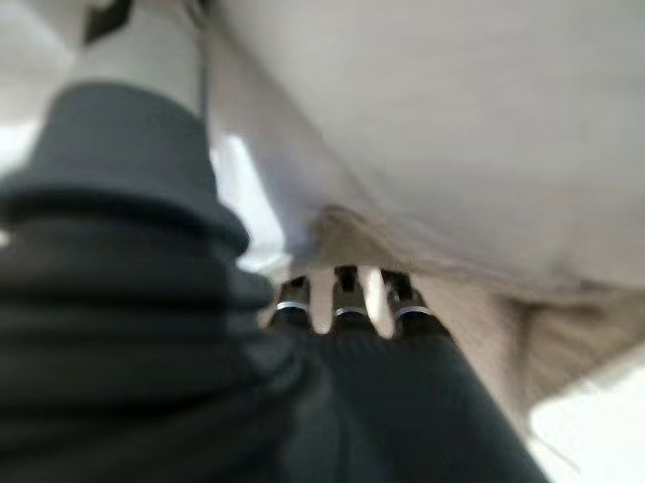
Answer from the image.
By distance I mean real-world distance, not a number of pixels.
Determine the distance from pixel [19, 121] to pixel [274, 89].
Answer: 13.4 centimetres
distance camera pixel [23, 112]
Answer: 15.4 centimetres
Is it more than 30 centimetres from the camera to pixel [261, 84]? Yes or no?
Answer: no
